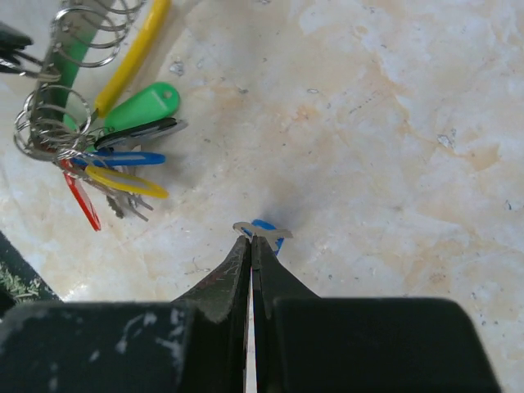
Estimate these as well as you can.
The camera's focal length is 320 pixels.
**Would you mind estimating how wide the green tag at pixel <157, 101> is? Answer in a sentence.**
It measures about 0.017 m.

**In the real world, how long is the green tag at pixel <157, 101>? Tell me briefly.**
close to 0.048 m

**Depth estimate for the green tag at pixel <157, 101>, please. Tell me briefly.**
Roughly 0.195 m from the viewpoint.

